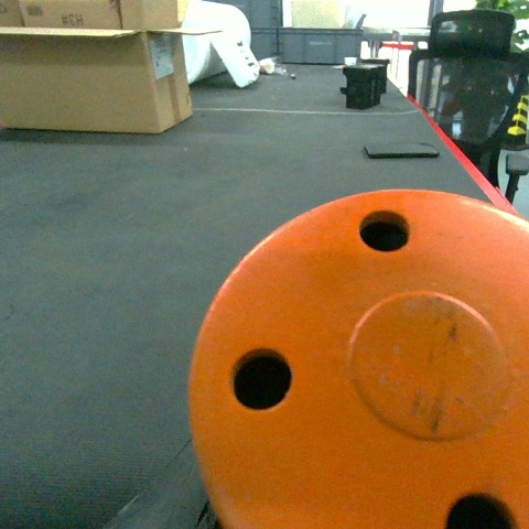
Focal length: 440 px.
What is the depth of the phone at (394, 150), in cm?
107.3
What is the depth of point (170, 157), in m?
1.018
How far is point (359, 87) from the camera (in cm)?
152.8
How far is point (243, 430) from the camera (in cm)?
6.6
